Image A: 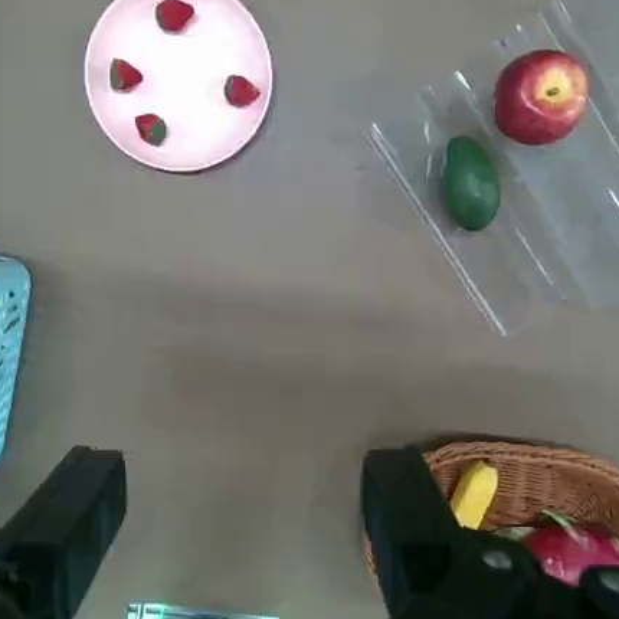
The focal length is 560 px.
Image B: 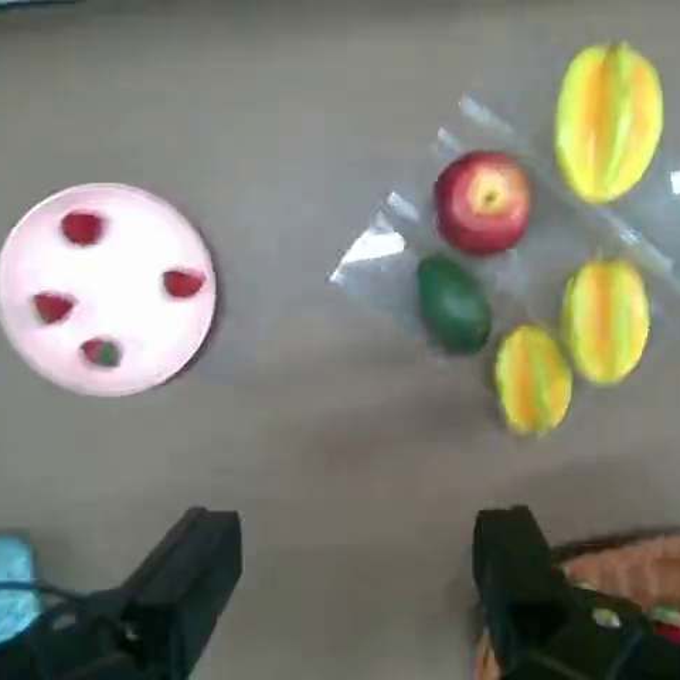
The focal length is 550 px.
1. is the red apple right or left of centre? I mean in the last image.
right
